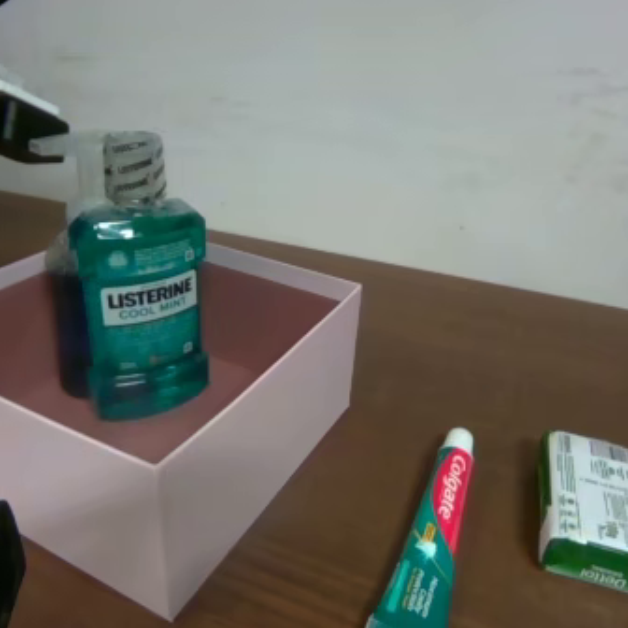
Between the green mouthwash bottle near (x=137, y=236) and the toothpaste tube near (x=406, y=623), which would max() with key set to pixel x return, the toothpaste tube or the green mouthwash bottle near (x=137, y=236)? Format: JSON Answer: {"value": "the toothpaste tube"}
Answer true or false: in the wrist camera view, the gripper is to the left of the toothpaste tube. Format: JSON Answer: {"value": "true"}
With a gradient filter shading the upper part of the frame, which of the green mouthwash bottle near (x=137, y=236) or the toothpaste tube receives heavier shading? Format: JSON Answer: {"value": "the green mouthwash bottle"}
